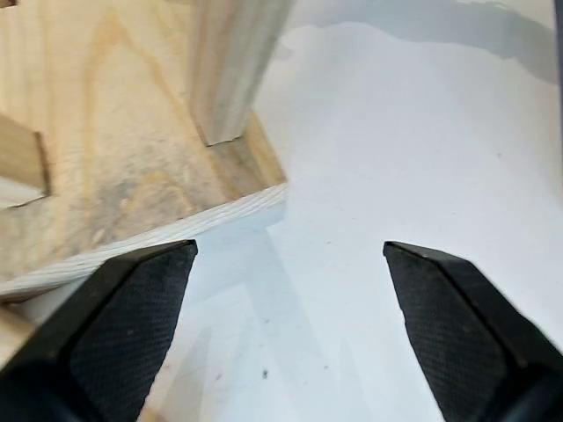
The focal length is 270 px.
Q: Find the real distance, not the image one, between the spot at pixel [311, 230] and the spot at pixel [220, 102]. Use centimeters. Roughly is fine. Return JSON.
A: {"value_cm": 8}
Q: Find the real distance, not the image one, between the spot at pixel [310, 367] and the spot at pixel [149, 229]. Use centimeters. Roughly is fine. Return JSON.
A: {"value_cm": 10}
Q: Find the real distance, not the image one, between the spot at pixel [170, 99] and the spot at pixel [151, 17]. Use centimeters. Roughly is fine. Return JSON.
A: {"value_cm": 7}
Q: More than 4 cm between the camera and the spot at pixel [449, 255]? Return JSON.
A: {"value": true}
